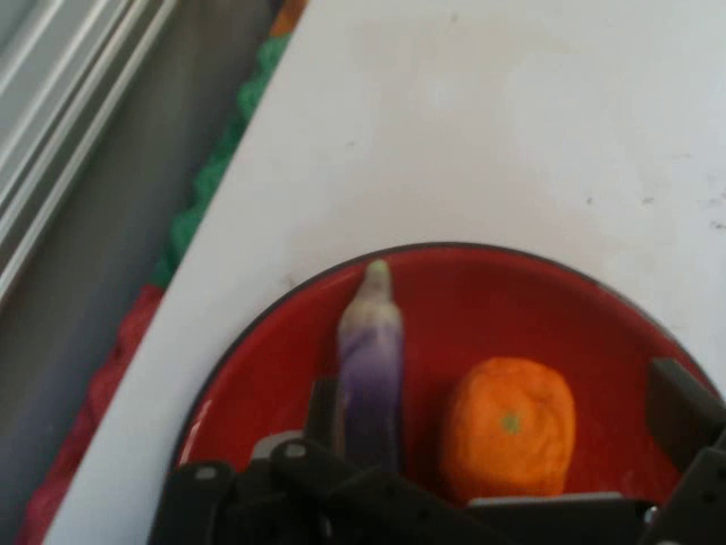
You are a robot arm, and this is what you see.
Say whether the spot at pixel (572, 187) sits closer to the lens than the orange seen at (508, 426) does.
No
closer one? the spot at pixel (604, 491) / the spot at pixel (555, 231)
The spot at pixel (604, 491)
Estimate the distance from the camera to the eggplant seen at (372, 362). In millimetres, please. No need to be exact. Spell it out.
Two hundred ninety-six millimetres
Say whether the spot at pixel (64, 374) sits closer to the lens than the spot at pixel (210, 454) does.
No
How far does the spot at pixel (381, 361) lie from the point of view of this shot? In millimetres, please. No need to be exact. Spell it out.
Two hundred ninety-six millimetres
